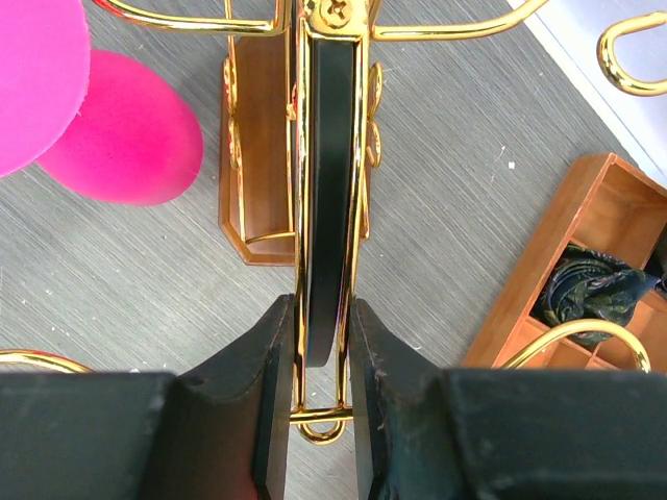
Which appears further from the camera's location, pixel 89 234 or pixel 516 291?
pixel 516 291

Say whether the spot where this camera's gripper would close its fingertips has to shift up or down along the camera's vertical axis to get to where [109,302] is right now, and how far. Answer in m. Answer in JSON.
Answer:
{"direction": "down", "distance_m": 0.026}

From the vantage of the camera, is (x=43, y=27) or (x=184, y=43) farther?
(x=184, y=43)

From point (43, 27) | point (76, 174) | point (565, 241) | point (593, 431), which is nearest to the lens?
point (593, 431)

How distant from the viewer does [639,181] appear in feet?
1.266

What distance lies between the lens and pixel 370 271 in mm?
405

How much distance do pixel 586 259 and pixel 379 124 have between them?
23.0cm

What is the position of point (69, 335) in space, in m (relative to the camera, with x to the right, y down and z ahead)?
(-0.237, 0.075, 0.372)

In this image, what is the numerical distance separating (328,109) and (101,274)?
1.129 feet

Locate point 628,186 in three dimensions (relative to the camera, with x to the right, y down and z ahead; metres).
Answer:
(0.300, -0.067, 0.403)

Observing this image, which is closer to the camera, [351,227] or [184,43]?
[351,227]

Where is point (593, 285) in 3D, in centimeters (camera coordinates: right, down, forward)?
(24.1, 2.8, 36.8)

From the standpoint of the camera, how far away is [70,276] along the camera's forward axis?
36.8 cm

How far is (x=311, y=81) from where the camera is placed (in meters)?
0.099

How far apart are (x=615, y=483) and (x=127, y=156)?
8.37 inches

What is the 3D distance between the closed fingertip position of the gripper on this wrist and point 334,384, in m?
0.283

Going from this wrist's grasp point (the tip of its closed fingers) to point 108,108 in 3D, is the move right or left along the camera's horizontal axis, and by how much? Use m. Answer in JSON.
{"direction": "left", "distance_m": 0.093}

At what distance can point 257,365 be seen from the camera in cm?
8.3

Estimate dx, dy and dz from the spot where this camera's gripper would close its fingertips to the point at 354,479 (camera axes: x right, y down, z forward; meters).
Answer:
(0.007, 0.023, -0.077)

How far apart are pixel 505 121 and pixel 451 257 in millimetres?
148

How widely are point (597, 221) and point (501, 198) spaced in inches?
4.33

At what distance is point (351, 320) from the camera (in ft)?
0.376

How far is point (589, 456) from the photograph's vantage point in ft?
0.099

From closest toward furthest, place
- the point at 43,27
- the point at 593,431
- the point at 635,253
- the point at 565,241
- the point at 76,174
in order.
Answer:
the point at 593,431, the point at 43,27, the point at 76,174, the point at 565,241, the point at 635,253

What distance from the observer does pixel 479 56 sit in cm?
40.2

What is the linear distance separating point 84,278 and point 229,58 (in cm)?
23.7

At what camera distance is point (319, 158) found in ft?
0.349
